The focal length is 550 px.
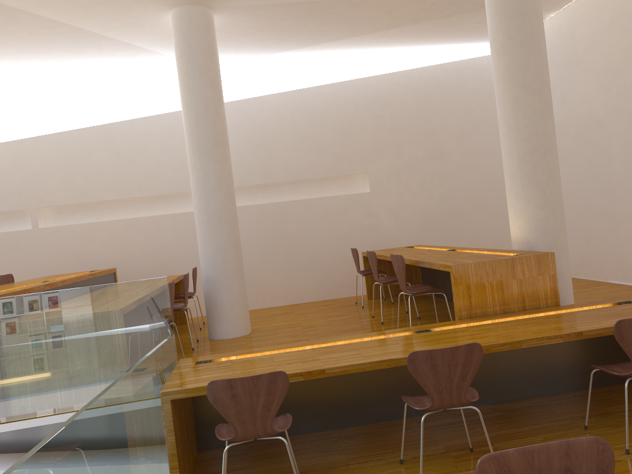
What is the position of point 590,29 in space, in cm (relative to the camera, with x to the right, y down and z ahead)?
(298, -224, 592)

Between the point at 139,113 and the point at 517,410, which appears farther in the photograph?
the point at 139,113

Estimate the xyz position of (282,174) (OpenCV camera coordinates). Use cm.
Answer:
(-45, -84, 731)

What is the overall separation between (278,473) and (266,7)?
4.39 metres

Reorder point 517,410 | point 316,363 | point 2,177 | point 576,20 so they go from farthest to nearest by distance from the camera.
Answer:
point 2,177 → point 576,20 → point 517,410 → point 316,363

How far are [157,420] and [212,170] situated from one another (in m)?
2.88

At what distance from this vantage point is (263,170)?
23.9 feet

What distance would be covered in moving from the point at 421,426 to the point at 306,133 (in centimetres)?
524

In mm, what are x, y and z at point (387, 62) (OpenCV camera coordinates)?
(996, -2416, 7585)

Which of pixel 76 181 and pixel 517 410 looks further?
pixel 76 181

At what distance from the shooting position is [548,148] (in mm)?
4323

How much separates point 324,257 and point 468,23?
11.2 feet

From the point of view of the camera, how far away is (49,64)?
21.3ft

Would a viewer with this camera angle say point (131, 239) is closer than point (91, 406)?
No

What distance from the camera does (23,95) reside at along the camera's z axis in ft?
23.1

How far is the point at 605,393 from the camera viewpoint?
12.2 ft

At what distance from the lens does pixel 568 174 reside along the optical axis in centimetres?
666

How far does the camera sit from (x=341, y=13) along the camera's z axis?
5.84 metres

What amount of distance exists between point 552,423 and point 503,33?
2946 mm

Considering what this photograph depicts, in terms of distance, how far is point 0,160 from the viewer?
272 inches

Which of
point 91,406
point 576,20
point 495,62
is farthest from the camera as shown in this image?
point 576,20

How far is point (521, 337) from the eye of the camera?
10.1ft

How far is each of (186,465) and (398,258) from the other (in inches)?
85.0
